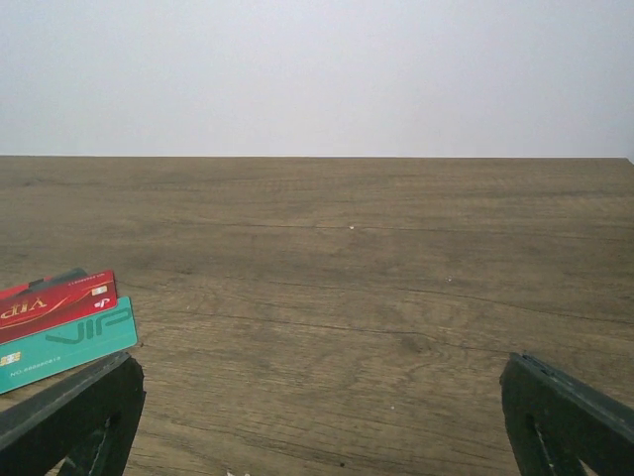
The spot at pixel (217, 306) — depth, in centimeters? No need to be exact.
28
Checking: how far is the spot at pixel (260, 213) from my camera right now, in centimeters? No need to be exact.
39
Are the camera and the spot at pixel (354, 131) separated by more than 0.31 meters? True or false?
true
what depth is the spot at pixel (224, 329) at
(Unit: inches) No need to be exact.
10
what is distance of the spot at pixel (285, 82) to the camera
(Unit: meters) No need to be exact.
0.45
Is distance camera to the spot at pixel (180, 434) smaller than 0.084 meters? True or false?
false
